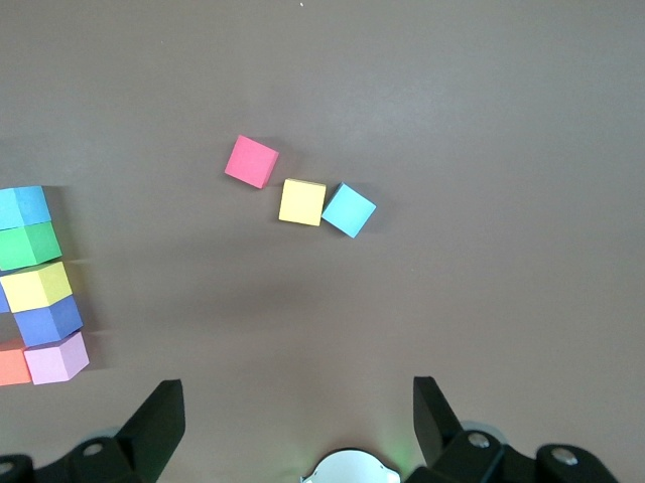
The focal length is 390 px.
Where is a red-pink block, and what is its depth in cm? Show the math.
Position in the image: (252, 161)
Endpoints: (232, 154), (271, 171)
Size in the image = sqrt((271 - 232)^2 + (171 - 154)^2) = 43 px
Actual size: about 6.3 cm
Distance = focal length * actual size / size in the image = 390 * 6.3 / 43 = 57.1 cm
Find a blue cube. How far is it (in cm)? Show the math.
Position in the image: (348, 211)
Endpoints: (331, 199), (365, 221)
Size in the image = sqrt((365 - 331)^2 + (221 - 199)^2) = 40 px
Actual size: about 6.1 cm
Distance = focal length * actual size / size in the image = 390 * 6.1 / 40 = 59.5 cm
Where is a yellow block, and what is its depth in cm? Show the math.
Position in the image: (34, 287)
Endpoints: (30, 268), (42, 307)
Size in the image = sqrt((42 - 30)^2 + (307 - 268)^2) = 41 px
Actual size: about 6.6 cm
Distance = focal length * actual size / size in the image = 390 * 6.6 / 41 = 62.8 cm
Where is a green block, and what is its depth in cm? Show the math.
Position in the image: (30, 246)
Endpoints: (24, 226), (31, 265)
Size in the image = sqrt((31 - 24)^2 + (265 - 226)^2) = 40 px
Actual size: about 6.2 cm
Distance = focal length * actual size / size in the image = 390 * 6.2 / 40 = 60.5 cm
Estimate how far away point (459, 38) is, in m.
0.585
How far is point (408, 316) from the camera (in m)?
0.677
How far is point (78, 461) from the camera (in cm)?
9.9
